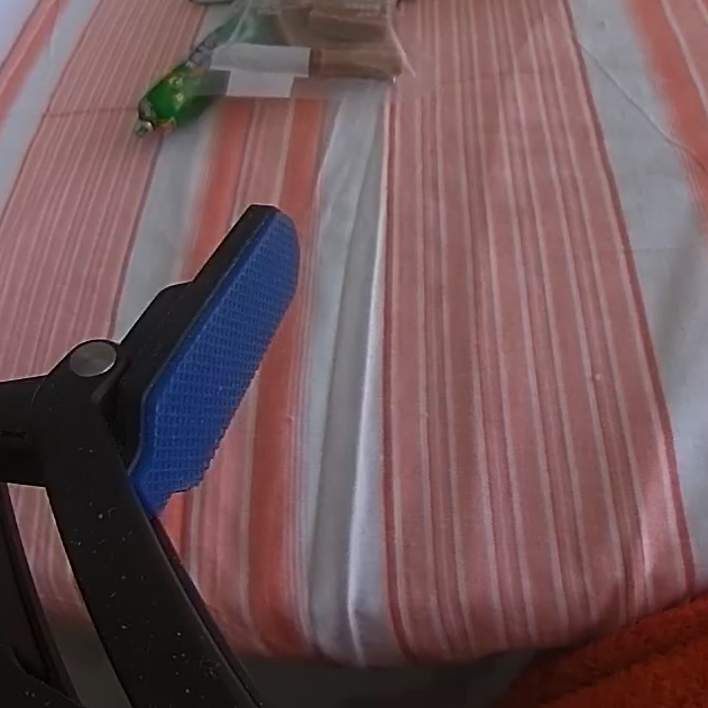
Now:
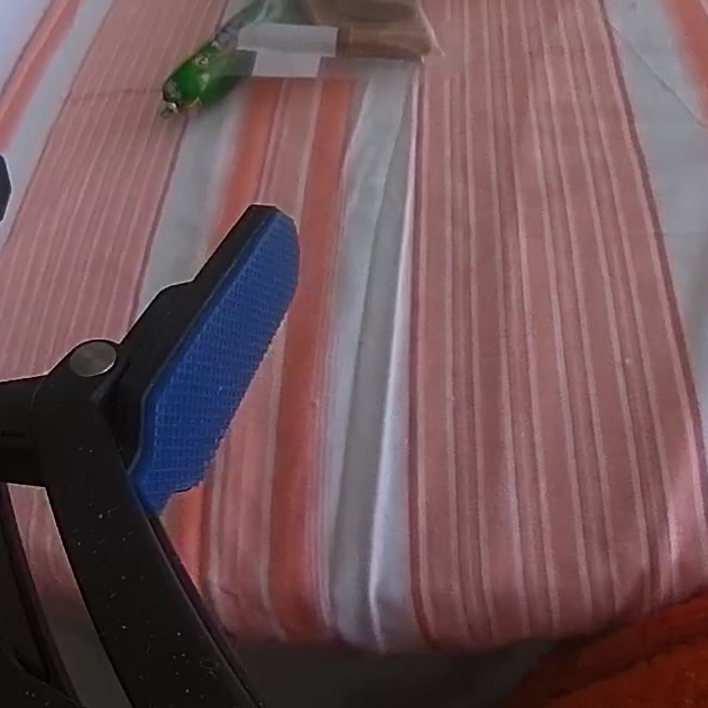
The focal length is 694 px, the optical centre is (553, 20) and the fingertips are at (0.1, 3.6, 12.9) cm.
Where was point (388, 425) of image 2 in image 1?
[363, 442]
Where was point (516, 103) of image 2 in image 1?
[486, 122]
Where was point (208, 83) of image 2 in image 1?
[182, 103]
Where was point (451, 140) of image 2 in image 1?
[422, 159]
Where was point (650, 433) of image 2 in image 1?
[621, 447]
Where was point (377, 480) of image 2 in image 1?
[353, 496]
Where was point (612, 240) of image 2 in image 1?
[582, 257]
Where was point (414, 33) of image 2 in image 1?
[385, 53]
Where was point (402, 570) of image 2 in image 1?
[379, 584]
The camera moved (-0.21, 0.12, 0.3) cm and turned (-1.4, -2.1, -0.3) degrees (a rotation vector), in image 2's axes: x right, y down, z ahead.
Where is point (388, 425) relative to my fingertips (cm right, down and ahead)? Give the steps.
In image 1: (363, 442)
Lens distortion: too large to triangulate
Estimated depth ≈ 17.2 cm
Right of the camera ≈ -4.8 cm
Down from the camera ≈ 11.7 cm
From the fingertips = (right, down, depth) - fingertips = (-4.8, 11.7, 17.2) - (0.1, 3.6, 12.9) = (-4.9, 8.1, 4.3) cm
Would closing now pinch that exact spot? no
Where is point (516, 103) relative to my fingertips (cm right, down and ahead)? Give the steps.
In image 1: (486, 122)
Lens distortion: small
With the camera's turn undone = (486, 122) rotated by (1.4, 2.1, 0.3) degrees = (511, 104)
Shift in x = 511 - 516 = -5 px, too small to triangulate
Estimated depth ≈ 27.0 cm
Right of the camera = (x - centre x) × depth / focal length = (516 - 553) × 27.0 / 694 = -1.4 cm
Down from the camera = (y - centre y) × depth / focal length = (103 - 20) × 27.0 / 694 = 3.2 cm
From the fingertips = (right, down, depth) - fingertips = (-1.4, 3.2, 27.0) - (0.1, 3.6, 12.9) = (-1.5, -0.4, 14.1) cm
Would closing now pinch that exact spot? no
